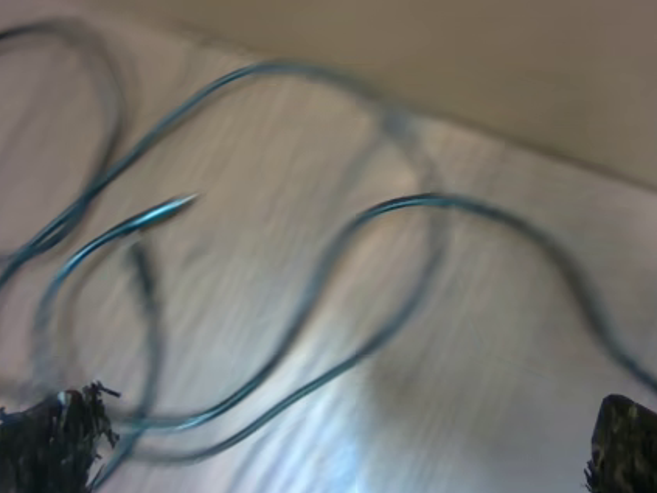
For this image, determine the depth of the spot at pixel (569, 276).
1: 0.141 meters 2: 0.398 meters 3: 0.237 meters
3
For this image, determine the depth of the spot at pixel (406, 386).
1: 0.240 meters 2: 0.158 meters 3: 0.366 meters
1
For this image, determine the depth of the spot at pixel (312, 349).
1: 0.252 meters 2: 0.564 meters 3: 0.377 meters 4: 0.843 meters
1
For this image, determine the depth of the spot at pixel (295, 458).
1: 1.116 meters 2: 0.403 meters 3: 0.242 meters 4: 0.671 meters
3
